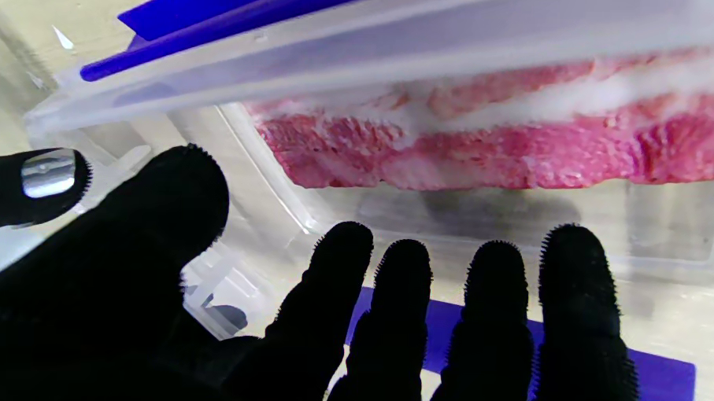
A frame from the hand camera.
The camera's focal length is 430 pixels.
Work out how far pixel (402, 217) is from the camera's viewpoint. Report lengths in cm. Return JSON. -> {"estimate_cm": 18.8}
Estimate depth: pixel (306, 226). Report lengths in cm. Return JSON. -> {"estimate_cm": 22.7}
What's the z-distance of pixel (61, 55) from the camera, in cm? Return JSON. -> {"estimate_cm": 21.9}
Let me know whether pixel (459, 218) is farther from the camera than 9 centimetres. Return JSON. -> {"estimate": true}
